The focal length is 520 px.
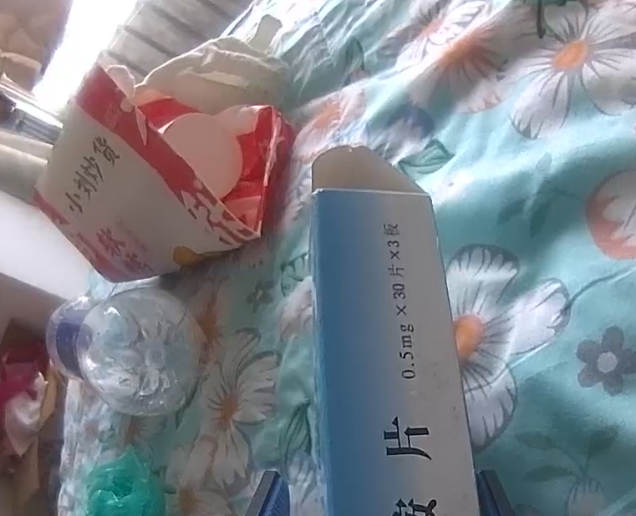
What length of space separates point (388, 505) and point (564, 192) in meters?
0.11

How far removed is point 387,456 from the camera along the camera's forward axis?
0.332 feet

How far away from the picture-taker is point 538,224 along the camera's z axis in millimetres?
154

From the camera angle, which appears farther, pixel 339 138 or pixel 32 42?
pixel 32 42

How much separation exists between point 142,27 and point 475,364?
2456 millimetres

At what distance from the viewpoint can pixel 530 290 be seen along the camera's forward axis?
5.81 inches

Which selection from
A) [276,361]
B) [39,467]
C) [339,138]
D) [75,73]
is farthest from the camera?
[75,73]

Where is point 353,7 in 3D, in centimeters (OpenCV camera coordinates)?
(1.8, -17.1, 31.8)

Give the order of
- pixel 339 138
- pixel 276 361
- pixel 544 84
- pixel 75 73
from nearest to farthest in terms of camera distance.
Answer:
1. pixel 544 84
2. pixel 276 361
3. pixel 339 138
4. pixel 75 73

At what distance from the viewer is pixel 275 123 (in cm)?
29.7

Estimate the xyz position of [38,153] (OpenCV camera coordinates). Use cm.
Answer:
(-88.4, -36.8, 143.6)

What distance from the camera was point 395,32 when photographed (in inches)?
10.82

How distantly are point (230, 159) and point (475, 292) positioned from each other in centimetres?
17.3

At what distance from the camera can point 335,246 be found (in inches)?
5.00

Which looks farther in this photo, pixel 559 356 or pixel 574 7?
pixel 574 7

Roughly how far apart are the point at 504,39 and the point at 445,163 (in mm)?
62

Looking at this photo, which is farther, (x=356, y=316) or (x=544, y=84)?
(x=544, y=84)

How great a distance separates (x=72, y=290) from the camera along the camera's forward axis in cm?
133.0

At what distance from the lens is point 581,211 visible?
14.3 centimetres

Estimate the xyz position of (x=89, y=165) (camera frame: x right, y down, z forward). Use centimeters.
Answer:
(-13.6, -6.0, 28.3)

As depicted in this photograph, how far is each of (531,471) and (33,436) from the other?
53.47 inches

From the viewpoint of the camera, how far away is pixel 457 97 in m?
0.21
